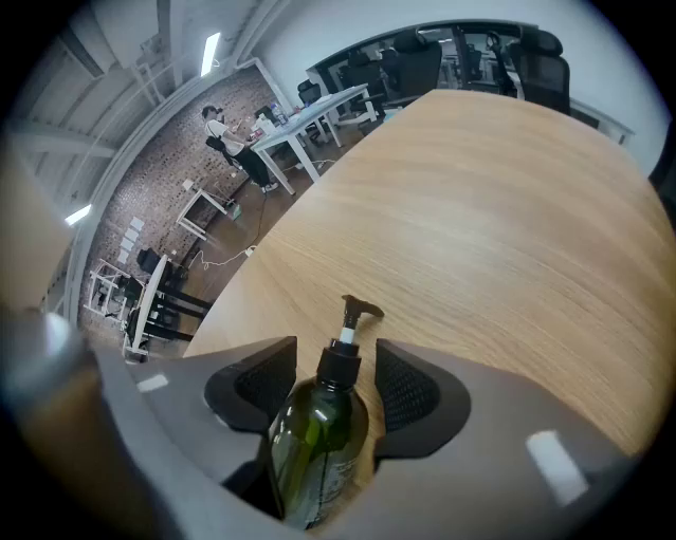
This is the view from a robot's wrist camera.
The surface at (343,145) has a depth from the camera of 6.0 ft.
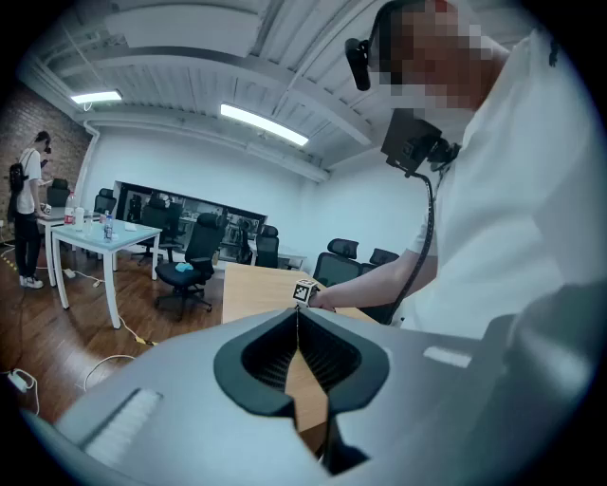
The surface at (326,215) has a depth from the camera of 7.4 ft.
